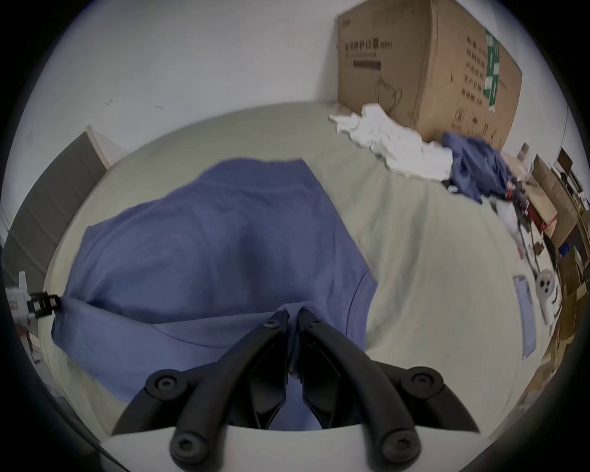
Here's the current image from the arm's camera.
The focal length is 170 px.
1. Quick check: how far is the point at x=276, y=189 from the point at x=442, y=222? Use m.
Somewhere around 0.256 meters.
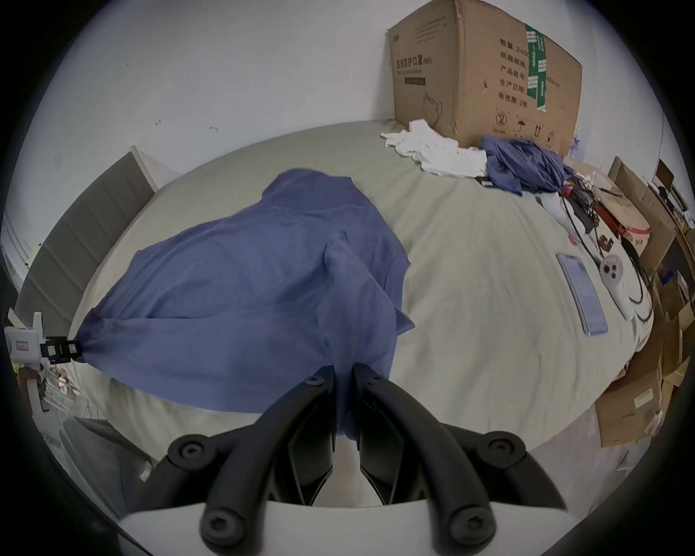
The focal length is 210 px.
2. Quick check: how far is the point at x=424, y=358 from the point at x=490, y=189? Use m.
Somewhere around 0.384 meters.
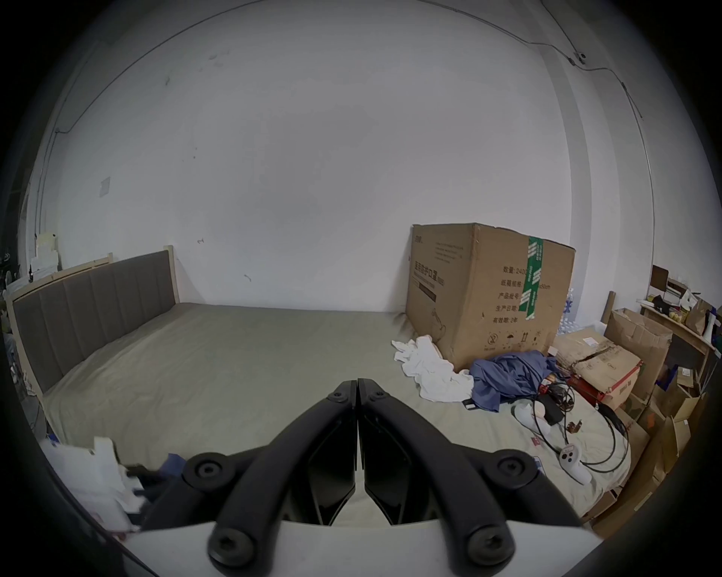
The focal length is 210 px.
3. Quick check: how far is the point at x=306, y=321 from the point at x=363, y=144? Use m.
Somewhere around 0.969 meters.
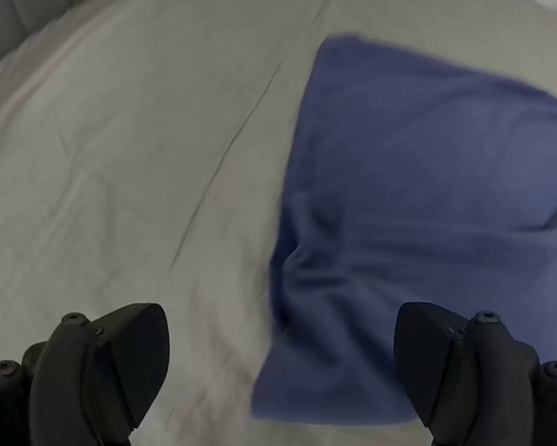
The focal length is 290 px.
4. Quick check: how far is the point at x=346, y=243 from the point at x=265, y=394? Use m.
Somewhere around 0.102 meters.
